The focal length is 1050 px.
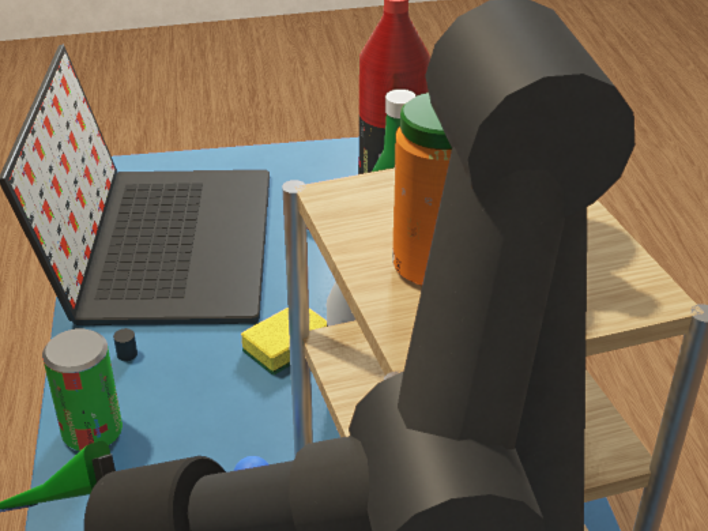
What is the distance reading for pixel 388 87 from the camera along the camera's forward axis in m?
1.29

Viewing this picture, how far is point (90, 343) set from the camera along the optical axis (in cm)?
104.4

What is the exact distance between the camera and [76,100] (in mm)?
1403

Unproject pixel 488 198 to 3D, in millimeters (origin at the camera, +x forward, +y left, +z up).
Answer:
(489, -62, 31)

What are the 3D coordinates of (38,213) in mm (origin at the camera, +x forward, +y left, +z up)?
(1200, 367, 61)

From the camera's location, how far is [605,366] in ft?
7.67

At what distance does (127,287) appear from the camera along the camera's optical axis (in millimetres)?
1296

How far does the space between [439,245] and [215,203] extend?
97.6 centimetres

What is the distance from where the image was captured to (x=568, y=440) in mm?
629

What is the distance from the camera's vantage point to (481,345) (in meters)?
0.49

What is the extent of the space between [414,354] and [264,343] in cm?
69.7

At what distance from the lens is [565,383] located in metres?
0.60

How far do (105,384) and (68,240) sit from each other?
29.0cm

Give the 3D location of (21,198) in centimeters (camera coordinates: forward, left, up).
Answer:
(115.9, 37.5, 7.6)

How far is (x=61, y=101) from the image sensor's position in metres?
1.35
